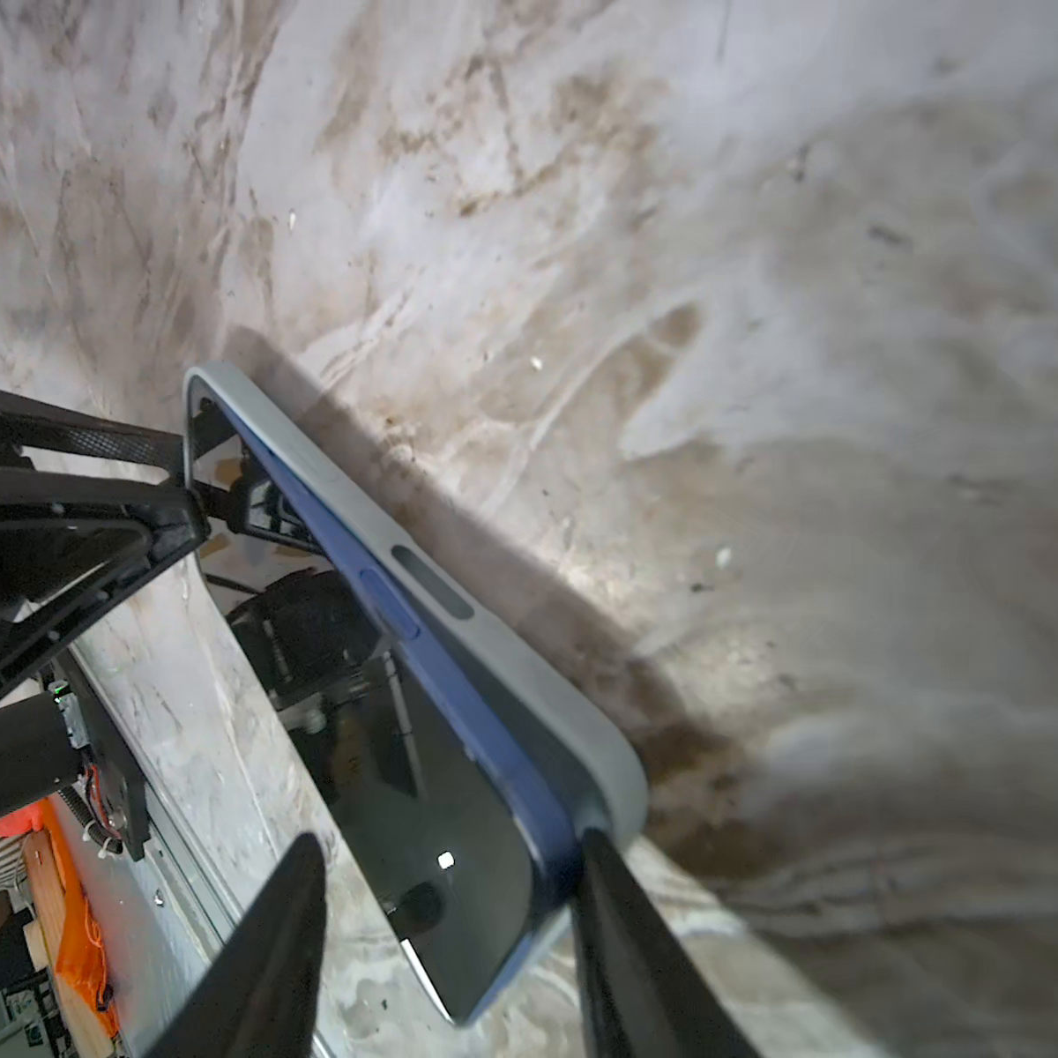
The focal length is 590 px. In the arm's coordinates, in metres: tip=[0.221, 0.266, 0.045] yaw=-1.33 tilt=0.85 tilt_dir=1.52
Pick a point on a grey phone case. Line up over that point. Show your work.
Grey phone case: pixel (530, 677)
Where the gripper would land: (464, 847)
Error right in the image: about 0.000 m
Error up in the image: about 0.024 m
Image right, in the arm's axes = (cos(yaw), sin(yaw)) = (cos(-1.33), sin(-1.33)) = (0.238, -0.971)
Image up, in the arm's axes = (-sin(yaw), cos(yaw)) = (0.971, 0.238)
Move = error right * image right + error up * image up = 0.000 * (0.238, -0.971) + 0.024 * (0.971, 0.238) = (0.023, 0.006) m
Target = tip + move = (0.221, 0.266) + (0.023, 0.006) = (0.244, 0.272) m
Length of the move = sqrt(0.023^2 + 0.006^2) = 0.024 m
Lined up already (within 0.02 m)? 0.024 >= 0.02, so no
